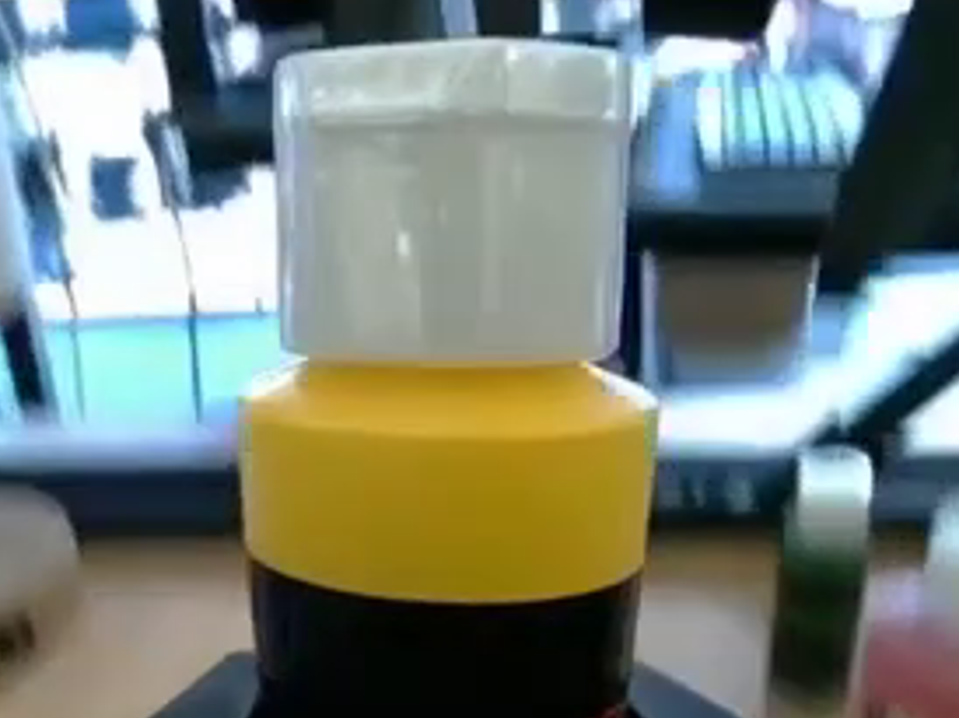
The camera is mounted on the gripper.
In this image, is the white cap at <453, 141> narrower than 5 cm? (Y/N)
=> Y.
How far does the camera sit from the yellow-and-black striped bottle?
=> Roughly 7.7 cm from the viewpoint.
